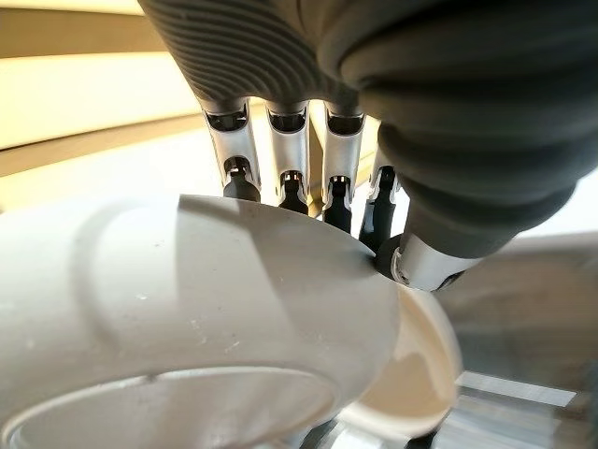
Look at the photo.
How far does the camera sit from the spot at pixel (x=21, y=290) (cm)? No need to be exact. Answer in JSON.

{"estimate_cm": 8}

Distance of the spot at pixel (x=186, y=208) relative to the spot at pixel (x=162, y=386) (cm)? No need to be exact. Answer in JSON.

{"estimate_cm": 7}

what is distance of the spot at pixel (x=348, y=304) to the camera
Report lengths in cm. No need to be exact. Answer in JSON.

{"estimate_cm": 12}

Need to know the nearer one: the spot at pixel (x=162, y=386) or the spot at pixel (x=417, y=176). Answer in JSON.

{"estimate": "spot at pixel (x=417, y=176)"}

How far away does the spot at pixel (x=363, y=103) sit from the point where this was shot (cm)? No need to be exact. Answer in JSON.

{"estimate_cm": 6}

Depth estimate for the spot at pixel (x=96, y=247), please. Report lengths in cm. No need to be exact. Answer in JSON.

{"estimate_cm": 9}

